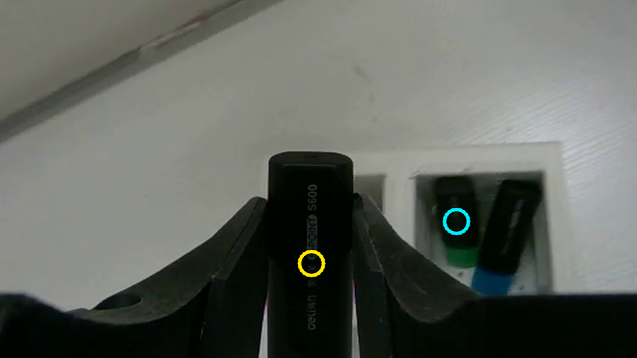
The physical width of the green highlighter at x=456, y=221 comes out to 2.3 centimeters.
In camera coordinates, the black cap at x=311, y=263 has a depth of 13.9 centimeters.
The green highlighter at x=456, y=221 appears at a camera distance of 29.9 centimeters.
